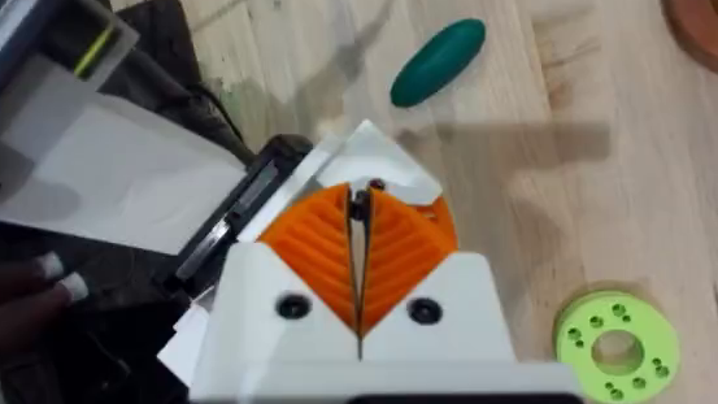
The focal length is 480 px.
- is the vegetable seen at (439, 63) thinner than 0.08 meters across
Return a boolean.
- true
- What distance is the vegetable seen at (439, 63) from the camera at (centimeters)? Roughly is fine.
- approx. 36 centimeters
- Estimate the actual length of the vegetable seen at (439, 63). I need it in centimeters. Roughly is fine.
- approx. 9 centimeters
